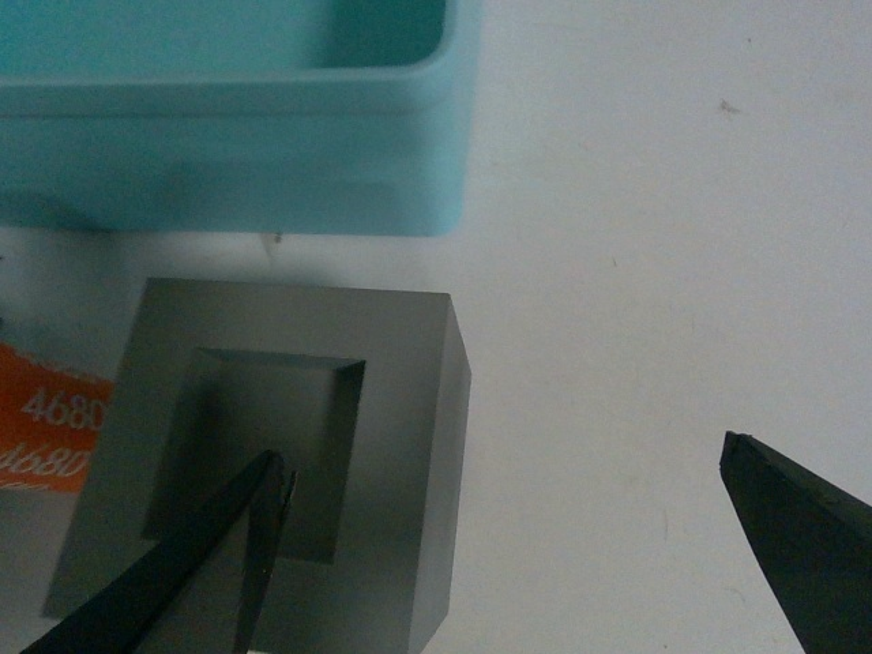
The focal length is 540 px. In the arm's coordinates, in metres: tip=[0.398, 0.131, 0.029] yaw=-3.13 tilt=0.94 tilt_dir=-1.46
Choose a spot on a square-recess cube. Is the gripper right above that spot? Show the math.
Square-recess cube: pixel (409, 395)
Spot straight below the gripper: (497, 513)
Gap right in the image ≈ -0.019 m
Gap up in the image ≈ 0.021 m
Image right, in the arm's axes = (cos(yaw), sin(yaw)) = (cos(-3.13), sin(-3.13)) = (-1.000, -0.012)
Image up, in the arm's axes = (-sin(yaw), cos(yaw)) = (0.012, -1.000)
Move = gap right * image right + gap up * image up = -0.019 * (-1.000, -0.012) + 0.021 * (0.012, -1.000) = (0.019, -0.021) m
New position = tip + move = (0.398, 0.131) + (0.019, -0.021) = (0.417, 0.110) m
Distance to move = sqrt(0.019^2 + (-0.021)^2) = 0.028 m
Lined up (within 0.02 m)? 0.028 >= 0.02, so no
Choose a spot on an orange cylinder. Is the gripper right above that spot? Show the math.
Orange cylinder: pixel (48, 429)
Spot straight below the gripper: (497, 513)
Gap right in the image ≈ -0.147 m
Gap up in the image ≈ 0.021 m
Image right, in the arm's axes = (cos(yaw), sin(yaw)) = (cos(-3.13), sin(-3.13)) = (-1.000, -0.012)
Image up, in the arm's axes = (-sin(yaw), cos(yaw)) = (0.012, -1.000)
Move = gap right * image right + gap up * image up = -0.147 * (-1.000, -0.012) + 0.021 * (0.012, -1.000) = (0.147, -0.019) m
New position = tip + move = (0.398, 0.131) + (0.147, -0.019) = (0.545, 0.112) m
Distance to move = sqrt(0.147^2 + (-0.019)^2) = 0.148 m
Lined up (within 0.02 m)? 0.148 >= 0.02, so no
